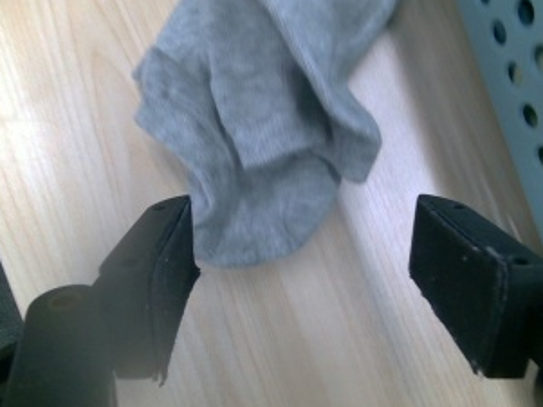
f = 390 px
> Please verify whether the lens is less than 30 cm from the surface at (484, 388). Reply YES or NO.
YES.
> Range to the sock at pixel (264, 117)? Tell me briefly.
12.5 cm, roughly.
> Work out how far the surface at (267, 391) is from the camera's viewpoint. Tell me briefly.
Roughly 16.2 cm from the viewpoint.
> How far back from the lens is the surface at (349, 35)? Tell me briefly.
Approximately 13.7 cm.
